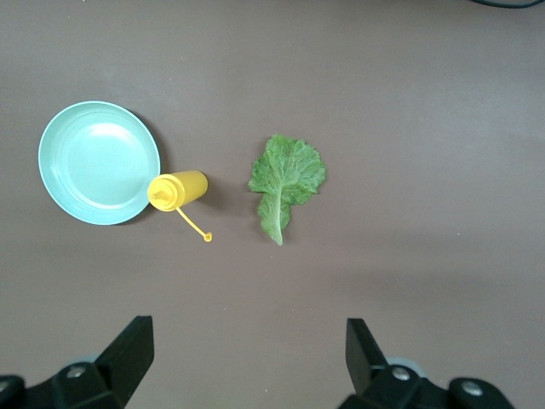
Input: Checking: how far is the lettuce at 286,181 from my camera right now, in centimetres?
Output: 52.6 cm
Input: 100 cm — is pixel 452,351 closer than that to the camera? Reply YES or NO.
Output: YES
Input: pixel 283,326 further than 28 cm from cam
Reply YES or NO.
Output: YES
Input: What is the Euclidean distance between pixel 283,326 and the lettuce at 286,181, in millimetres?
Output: 263 mm
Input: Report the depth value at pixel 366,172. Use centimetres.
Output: 54.3 cm
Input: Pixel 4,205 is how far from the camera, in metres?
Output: 0.568 m
